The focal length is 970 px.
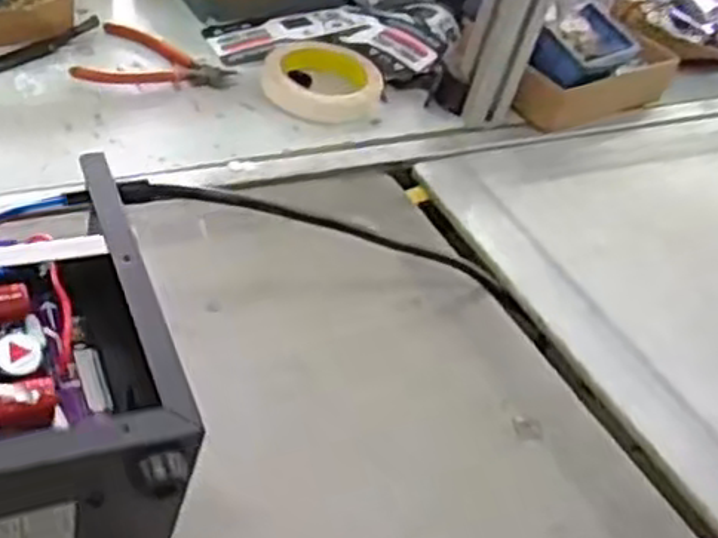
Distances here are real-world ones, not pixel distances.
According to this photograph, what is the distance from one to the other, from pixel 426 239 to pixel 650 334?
0.172 metres

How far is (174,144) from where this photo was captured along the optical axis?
77.3cm

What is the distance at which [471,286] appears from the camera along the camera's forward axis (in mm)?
744

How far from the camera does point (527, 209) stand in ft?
2.910

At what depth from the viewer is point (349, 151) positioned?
2.726ft

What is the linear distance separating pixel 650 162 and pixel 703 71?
0.175 meters

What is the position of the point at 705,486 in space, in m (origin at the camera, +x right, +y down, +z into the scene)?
(0.209, 0.136, 0.672)

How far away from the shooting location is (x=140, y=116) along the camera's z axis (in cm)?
79.4

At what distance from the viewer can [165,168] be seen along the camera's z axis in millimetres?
756

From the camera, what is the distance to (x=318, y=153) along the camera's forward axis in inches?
31.92

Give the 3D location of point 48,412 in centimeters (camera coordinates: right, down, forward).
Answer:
(-13.4, 6.2, 40.1)

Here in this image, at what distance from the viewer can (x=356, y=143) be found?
0.854m

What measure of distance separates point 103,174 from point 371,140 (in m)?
0.409

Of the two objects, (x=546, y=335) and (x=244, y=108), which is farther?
(x=244, y=108)

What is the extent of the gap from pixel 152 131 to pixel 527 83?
350mm

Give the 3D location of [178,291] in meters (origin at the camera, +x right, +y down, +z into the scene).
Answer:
(-0.130, 0.016, 0.679)

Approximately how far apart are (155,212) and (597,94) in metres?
0.471

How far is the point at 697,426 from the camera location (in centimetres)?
71.0

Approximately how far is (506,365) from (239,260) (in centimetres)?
20.2
